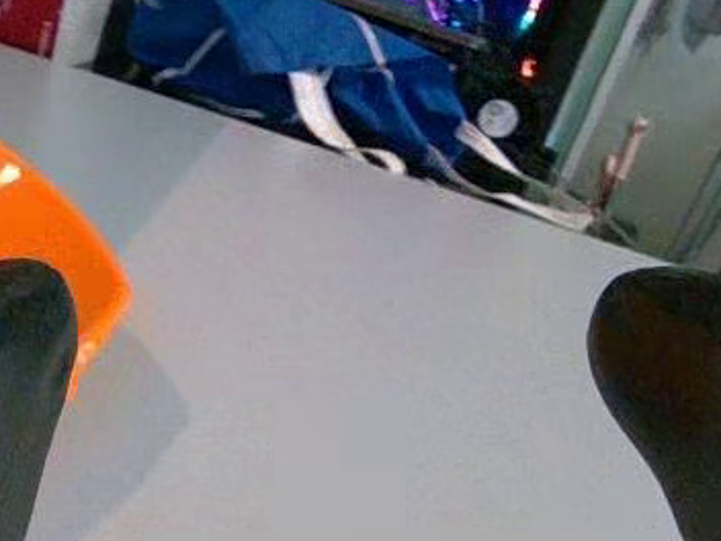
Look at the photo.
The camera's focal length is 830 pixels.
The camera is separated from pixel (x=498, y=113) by 104.2cm.
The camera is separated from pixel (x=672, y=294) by 9.2cm.
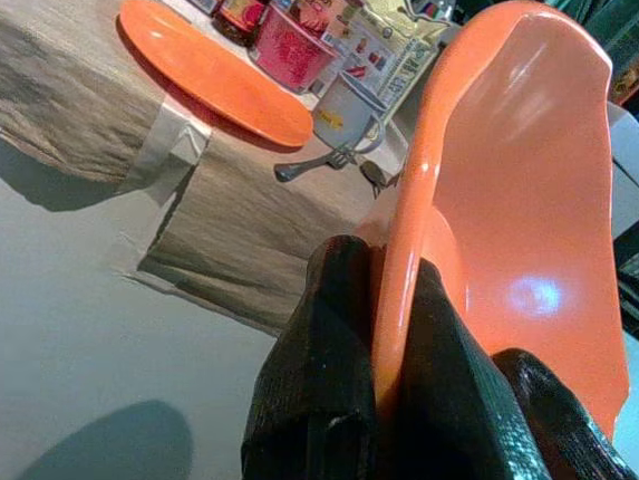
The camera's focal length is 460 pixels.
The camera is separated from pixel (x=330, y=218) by 44.5cm.
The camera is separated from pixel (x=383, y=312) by 6.5cm.
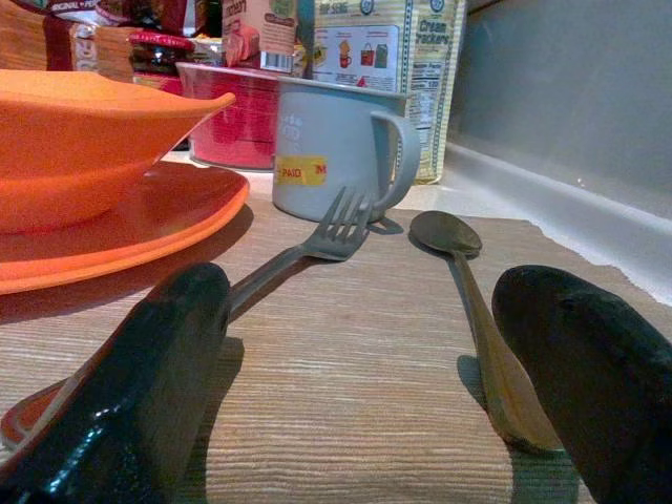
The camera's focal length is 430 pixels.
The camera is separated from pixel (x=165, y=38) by 40.1cm.
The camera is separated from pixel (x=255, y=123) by 36.2cm.
